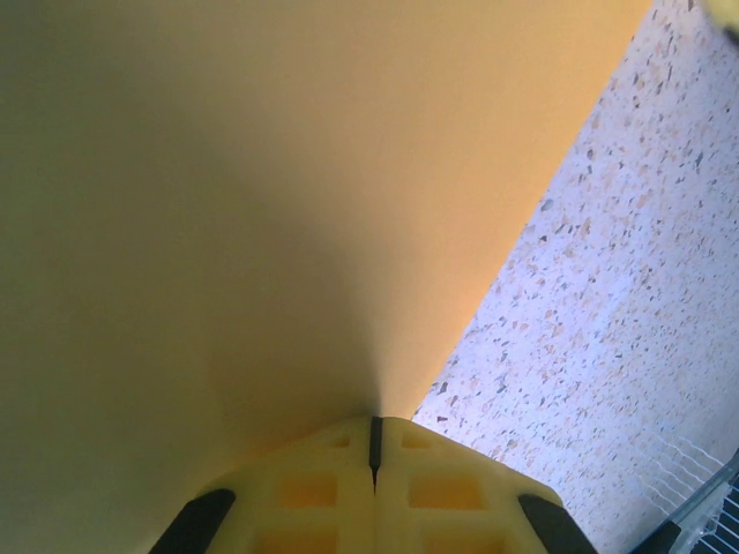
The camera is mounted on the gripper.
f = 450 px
- Give me the range from the camera to point (x=355, y=125). Reply in plain English.
- Looks like 6.5 centimetres.
- Can you tell how far point (x=106, y=534) is from the camera? Reply in plain English.
- The depth is 7.2 centimetres.
- depth of point (x=219, y=453)
Reply in plain English.
- Close to 7.8 centimetres.
